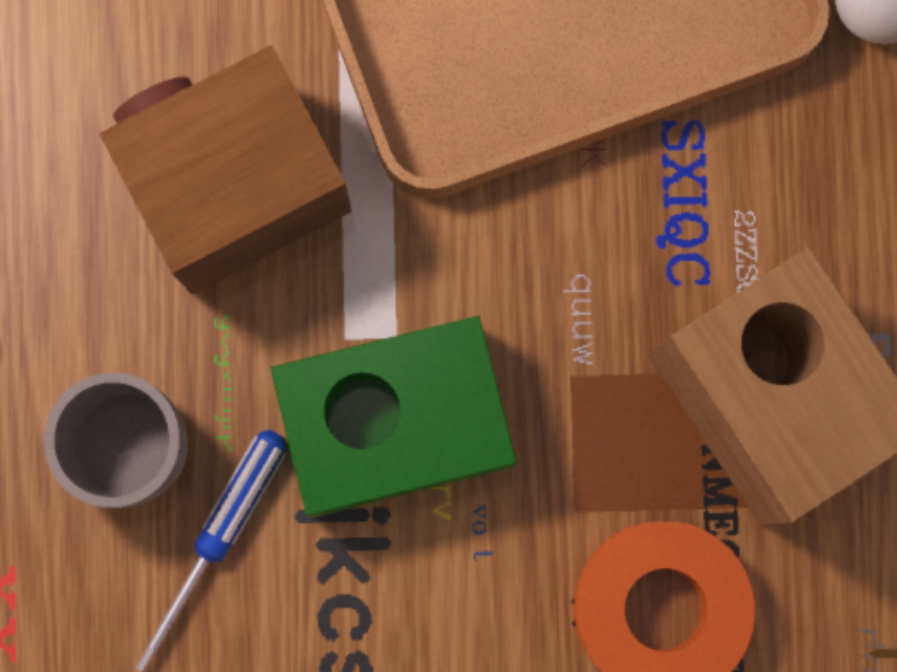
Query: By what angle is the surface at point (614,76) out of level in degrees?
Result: 0
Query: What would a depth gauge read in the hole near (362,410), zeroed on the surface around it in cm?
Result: 2.7
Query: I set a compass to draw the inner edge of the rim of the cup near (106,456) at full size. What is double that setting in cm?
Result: 4.3
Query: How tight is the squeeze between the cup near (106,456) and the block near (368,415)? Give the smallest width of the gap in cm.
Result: 3.8
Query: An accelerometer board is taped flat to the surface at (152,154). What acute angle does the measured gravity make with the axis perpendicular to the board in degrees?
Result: 0
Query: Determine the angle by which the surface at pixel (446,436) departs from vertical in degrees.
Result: 90
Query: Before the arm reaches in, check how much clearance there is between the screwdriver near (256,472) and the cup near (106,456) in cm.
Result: 1.8
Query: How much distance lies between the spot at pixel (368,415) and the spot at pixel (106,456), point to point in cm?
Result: 10.5
